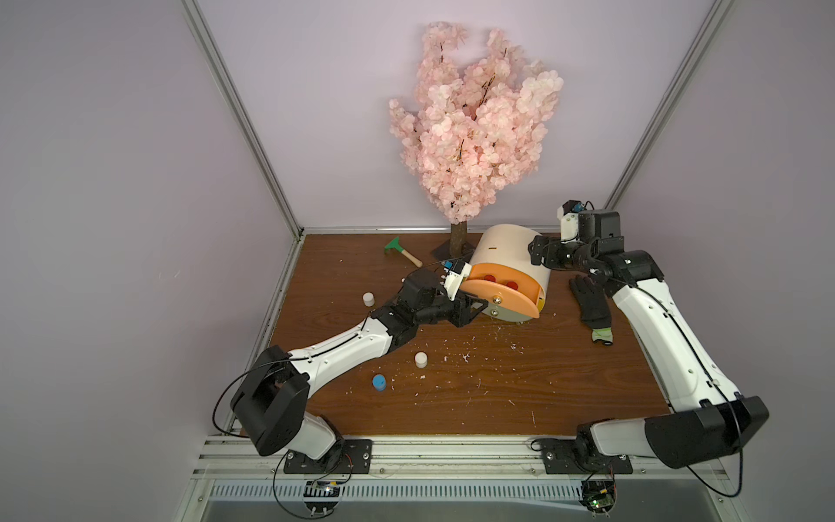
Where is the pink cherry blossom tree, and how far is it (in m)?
(468, 134), 0.665 m
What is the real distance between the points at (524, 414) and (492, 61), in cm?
86.4
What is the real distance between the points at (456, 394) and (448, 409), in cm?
4.4
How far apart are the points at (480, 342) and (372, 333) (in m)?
0.469
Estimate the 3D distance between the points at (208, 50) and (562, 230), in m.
0.938
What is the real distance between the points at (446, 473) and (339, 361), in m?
0.452
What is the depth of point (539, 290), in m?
0.806
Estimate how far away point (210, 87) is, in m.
0.815
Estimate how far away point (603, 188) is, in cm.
111.3
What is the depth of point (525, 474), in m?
0.732
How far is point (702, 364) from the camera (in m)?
0.417
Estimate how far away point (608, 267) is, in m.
0.510
